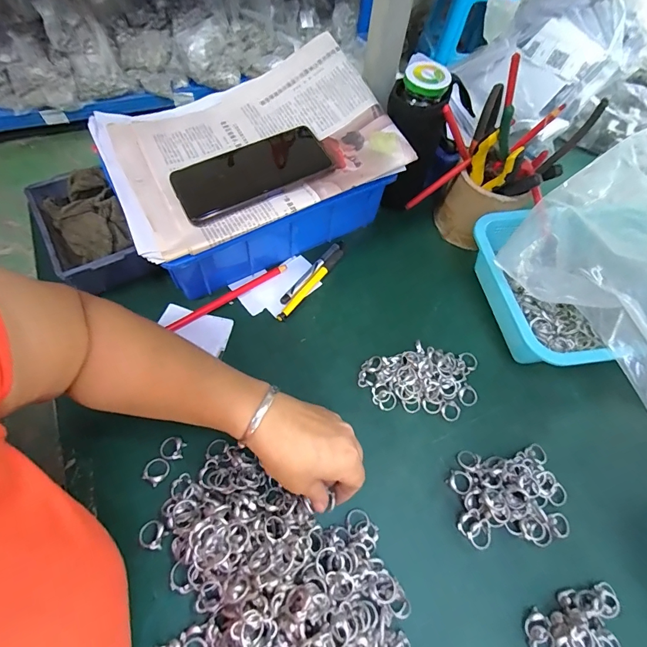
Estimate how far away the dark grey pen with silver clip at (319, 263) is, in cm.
46.5
